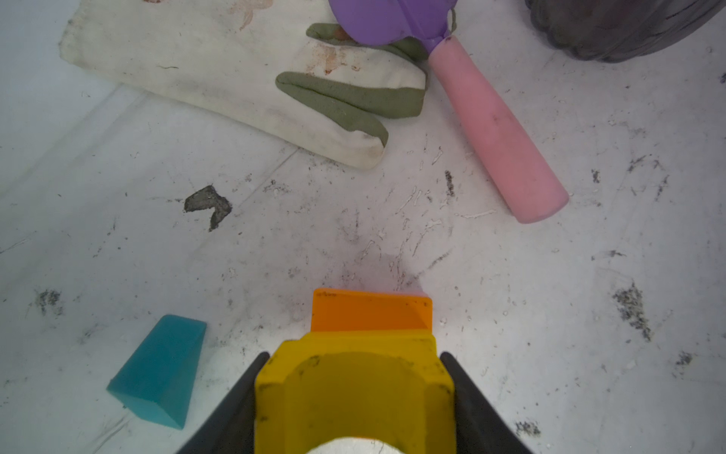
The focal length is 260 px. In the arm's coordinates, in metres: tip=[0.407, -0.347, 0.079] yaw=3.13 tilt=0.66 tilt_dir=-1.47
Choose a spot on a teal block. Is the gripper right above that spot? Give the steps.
Teal block: at (152, 385)
Spot straight below the gripper: (362, 336)
Gap right in the picture ≈ -0.107 m
Gap up in the picture ≈ -0.018 m
Picture right, in the arm's axes = (cos(yaw), sin(yaw)) = (cos(3.13), sin(3.13)) = (-1.000, 0.012)
Picture up, in the arm's axes = (-sin(yaw), cos(yaw)) = (-0.012, -1.000)
Move = gap right * picture right + gap up * picture up = -0.107 * (-1.000, 0.012) + (-0.018) * (-0.012, -1.000) = (0.107, 0.017) m
Target = tip + move = (0.407, -0.347) + (0.107, 0.017) = (0.514, -0.330) m
Length of the move = sqrt(0.107^2 + 0.017^2) = 0.108 m
Lined up (within 0.02 m)? 0.108 >= 0.02, so no
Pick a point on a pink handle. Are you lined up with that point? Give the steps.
Pink handle: at (533, 191)
Spot straight below the gripper: (362, 336)
Gap right in the picture ≈ 0.088 m
Gap up in the picture ≈ 0.071 m
Picture right, in the arm's axes = (cos(yaw), sin(yaw)) = (cos(3.13), sin(3.13)) = (-1.000, 0.012)
Picture up, in the arm's axes = (-sin(yaw), cos(yaw)) = (-0.012, -1.000)
Move = gap right * picture right + gap up * picture up = 0.088 * (-1.000, 0.012) + 0.071 * (-0.012, -1.000) = (-0.089, -0.070) m
Target = tip + move = (0.407, -0.347) + (-0.089, -0.070) = (0.318, -0.417) m
Length of the move = sqrt((-0.089)^2 + (-0.070)^2) = 0.113 m
Lined up (within 0.02 m)? 0.113 >= 0.02, so no
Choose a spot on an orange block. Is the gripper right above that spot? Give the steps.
Orange block: at (344, 309)
Spot straight below the gripper: (362, 336)
Gap right in the picture ≈ -0.007 m
Gap up in the picture ≈ 0.018 m
Picture right, in the arm's axes = (cos(yaw), sin(yaw)) = (cos(3.13), sin(3.13)) = (-1.000, 0.012)
Picture up, in the arm's axes = (-sin(yaw), cos(yaw)) = (-0.012, -1.000)
Move = gap right * picture right + gap up * picture up = -0.007 * (-1.000, 0.012) + 0.018 * (-0.012, -1.000) = (0.007, -0.018) m
Target = tip + move = (0.407, -0.347) + (0.007, -0.018) = (0.414, -0.365) m
Length of the move = sqrt(0.007^2 + (-0.018)^2) = 0.019 m
Lined up (within 0.02 m)? 0.019 < 0.02, so yes
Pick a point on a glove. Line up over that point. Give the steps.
Glove: at (263, 62)
Spot straight below the gripper: (362, 336)
Gap right in the picture ≈ -0.063 m
Gap up in the picture ≈ 0.162 m
Picture right, in the arm's axes = (cos(yaw), sin(yaw)) = (cos(3.13), sin(3.13)) = (-1.000, 0.012)
Picture up, in the arm's axes = (-sin(yaw), cos(yaw)) = (-0.012, -1.000)
Move = gap right * picture right + gap up * picture up = -0.063 * (-1.000, 0.012) + 0.162 * (-0.012, -1.000) = (0.061, -0.163) m
Target = tip + move = (0.407, -0.347) + (0.061, -0.163) = (0.468, -0.510) m
Length of the move = sqrt(0.061^2 + (-0.163)^2) = 0.174 m
Lined up before the move (within 0.02 m)? 0.174 >= 0.02, so no
